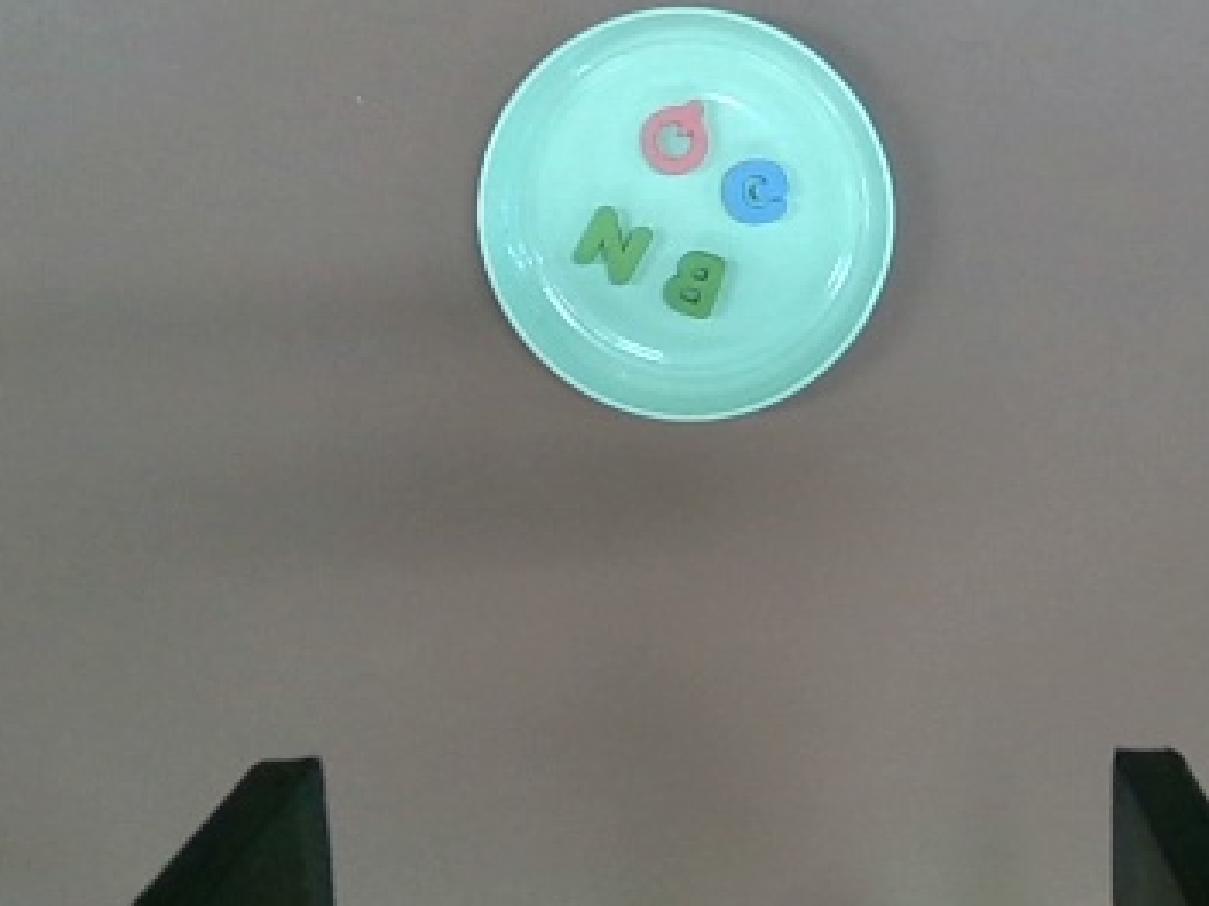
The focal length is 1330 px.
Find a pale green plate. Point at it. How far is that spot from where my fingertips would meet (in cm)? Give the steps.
Where the fingertips would meet: pixel (720, 777), depth ≈ 16.4 cm
Pale green plate: pixel (681, 176), depth ≈ 65.1 cm
Forward = object depth - fingertip depth = 65.1 - 16.4 = 48.7 cm
Right of the fingertips ≈ -5.1 cm
Down from the fingertips ≈ -11.7 cm
Straight-line distance = √(forward² + right² + down²) = √(48.7² + (-5.1)² + (-11.7)²) = 50.3 cm
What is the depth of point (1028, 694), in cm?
69.9
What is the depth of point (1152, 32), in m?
0.64
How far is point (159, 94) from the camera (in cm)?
65.5
